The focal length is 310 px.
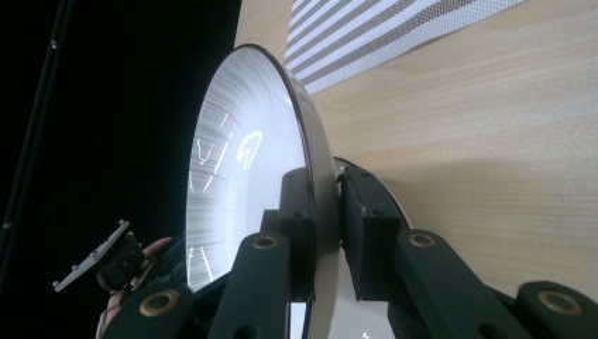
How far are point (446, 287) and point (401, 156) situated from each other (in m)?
0.171

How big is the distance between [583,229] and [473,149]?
0.061 metres

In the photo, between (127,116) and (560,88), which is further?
(127,116)

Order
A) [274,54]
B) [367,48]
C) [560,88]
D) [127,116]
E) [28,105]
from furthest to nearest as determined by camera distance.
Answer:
[127,116], [28,105], [274,54], [367,48], [560,88]

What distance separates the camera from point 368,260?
0.250 ft

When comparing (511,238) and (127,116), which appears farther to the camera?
(127,116)

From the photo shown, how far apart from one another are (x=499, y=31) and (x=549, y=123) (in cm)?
6.2

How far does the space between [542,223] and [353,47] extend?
207 mm

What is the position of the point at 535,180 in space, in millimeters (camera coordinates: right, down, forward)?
(112, 5, 144)

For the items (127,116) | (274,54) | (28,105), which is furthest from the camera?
(127,116)

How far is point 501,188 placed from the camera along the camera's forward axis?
156mm

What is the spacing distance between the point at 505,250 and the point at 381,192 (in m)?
0.107

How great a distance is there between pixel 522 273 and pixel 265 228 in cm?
13.4

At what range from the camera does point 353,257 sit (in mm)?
83

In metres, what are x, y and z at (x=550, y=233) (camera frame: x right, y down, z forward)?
(0.113, 0.029, 0.136)

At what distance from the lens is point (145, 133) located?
119.8cm

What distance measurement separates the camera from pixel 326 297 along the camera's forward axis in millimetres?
87

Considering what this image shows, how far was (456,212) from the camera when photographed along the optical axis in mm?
175

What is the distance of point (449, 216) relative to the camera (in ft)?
0.586

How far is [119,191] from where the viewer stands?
3.727ft

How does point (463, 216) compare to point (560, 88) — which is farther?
point (463, 216)

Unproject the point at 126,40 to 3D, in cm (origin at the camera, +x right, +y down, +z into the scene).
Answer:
(-66.0, -49.4, 116.6)

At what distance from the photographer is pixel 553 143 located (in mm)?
140
